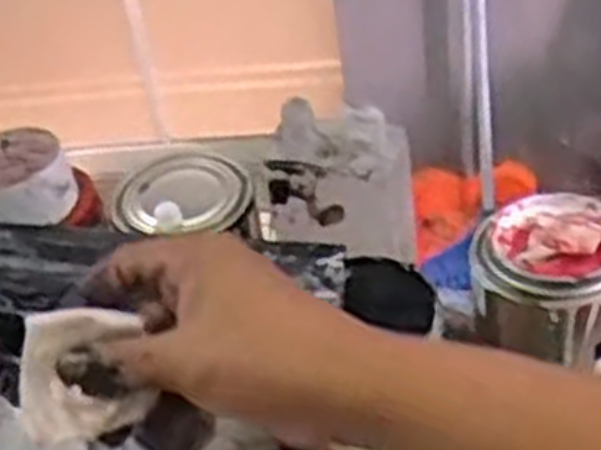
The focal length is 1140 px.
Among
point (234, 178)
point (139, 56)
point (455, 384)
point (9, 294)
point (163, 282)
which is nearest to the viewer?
point (455, 384)

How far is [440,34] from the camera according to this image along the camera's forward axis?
2.187m

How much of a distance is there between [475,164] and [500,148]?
6.0 centimetres

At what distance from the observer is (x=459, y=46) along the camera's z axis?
2.182 m

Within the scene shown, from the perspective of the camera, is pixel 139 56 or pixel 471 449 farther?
pixel 139 56

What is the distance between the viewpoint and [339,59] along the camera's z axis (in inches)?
91.23

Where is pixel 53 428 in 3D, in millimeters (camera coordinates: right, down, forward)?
(-106, 88, 498)

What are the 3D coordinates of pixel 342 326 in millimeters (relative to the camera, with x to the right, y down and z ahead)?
(17, 41, 461)

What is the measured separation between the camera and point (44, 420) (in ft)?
1.637

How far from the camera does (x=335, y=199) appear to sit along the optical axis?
818 mm

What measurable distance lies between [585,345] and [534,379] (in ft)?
1.244

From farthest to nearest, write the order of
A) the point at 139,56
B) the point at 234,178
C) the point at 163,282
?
the point at 139,56, the point at 234,178, the point at 163,282

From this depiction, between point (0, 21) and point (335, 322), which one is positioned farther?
point (0, 21)

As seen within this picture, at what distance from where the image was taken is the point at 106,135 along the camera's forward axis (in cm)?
250.4

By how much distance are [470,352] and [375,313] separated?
0.339 m

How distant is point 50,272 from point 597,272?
371 millimetres

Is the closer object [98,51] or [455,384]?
[455,384]

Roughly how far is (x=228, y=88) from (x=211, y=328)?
1971mm

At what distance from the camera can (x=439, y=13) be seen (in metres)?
2.156

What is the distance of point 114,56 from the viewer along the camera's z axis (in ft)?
7.908

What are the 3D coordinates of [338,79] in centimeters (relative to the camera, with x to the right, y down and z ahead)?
(7.8, -29.8, 234.2)

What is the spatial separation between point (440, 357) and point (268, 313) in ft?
0.242

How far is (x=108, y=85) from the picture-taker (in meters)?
2.422
